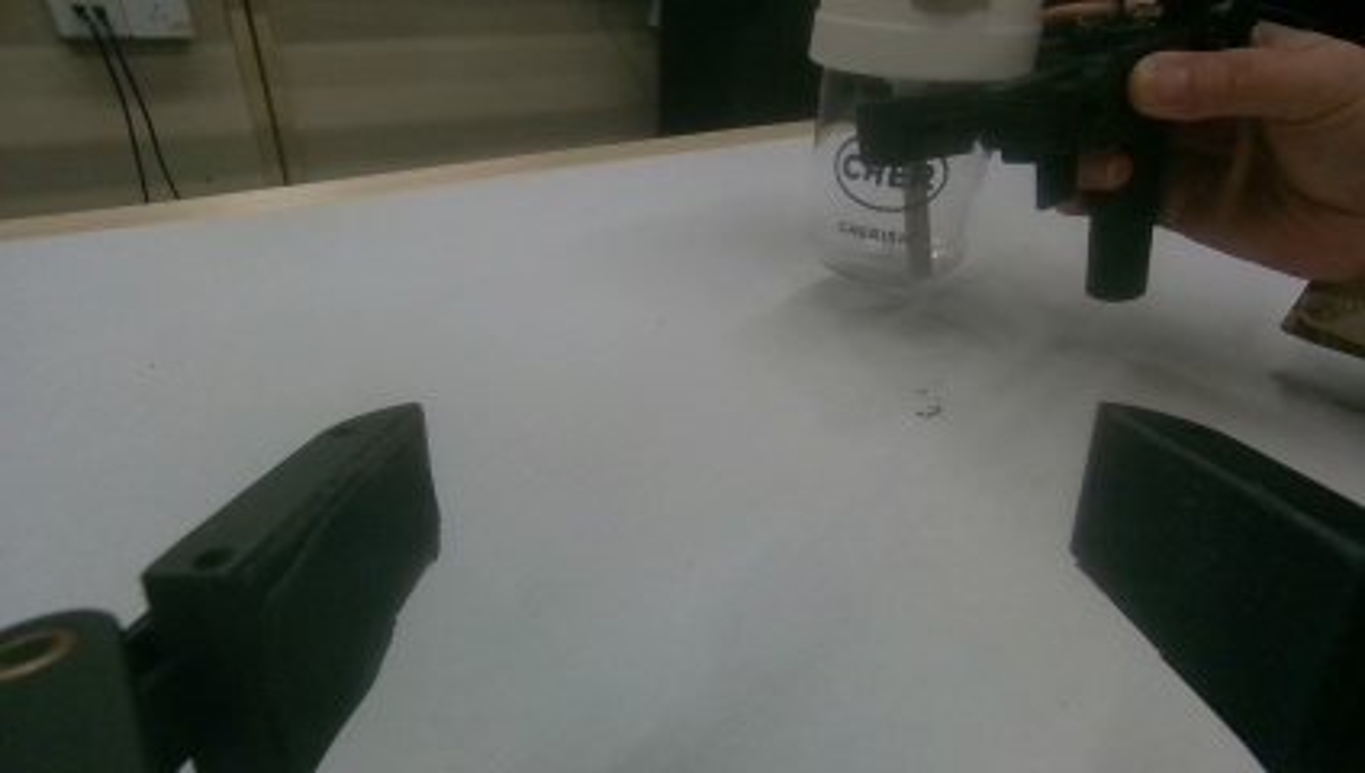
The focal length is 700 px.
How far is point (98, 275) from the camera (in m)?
0.29
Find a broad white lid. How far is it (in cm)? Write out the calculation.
Position in the image: (893, 40)
Edge pixels: (812, 40), (1035, 40)
Size in pixels = 1035 − 812 = 223 px
Actual size ≈ 7.8 cm
Depth = focal length × actual size ÷ size in pixels = 700 × 7.8 ÷ 223 = 24.5 cm
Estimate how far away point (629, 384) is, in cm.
25.8
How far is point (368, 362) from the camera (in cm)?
25.7
